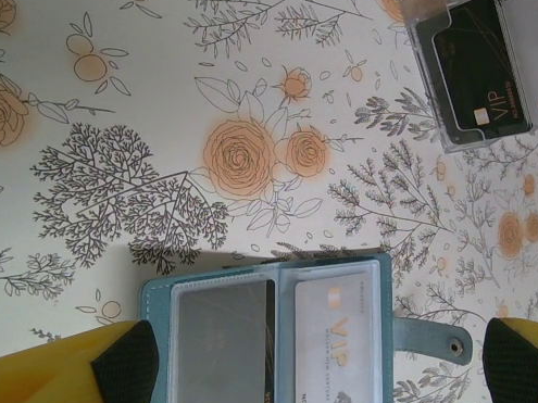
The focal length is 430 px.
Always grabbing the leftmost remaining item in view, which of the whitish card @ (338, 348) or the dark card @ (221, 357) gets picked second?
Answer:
the whitish card
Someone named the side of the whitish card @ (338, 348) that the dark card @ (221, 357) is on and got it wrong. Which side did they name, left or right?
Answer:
right
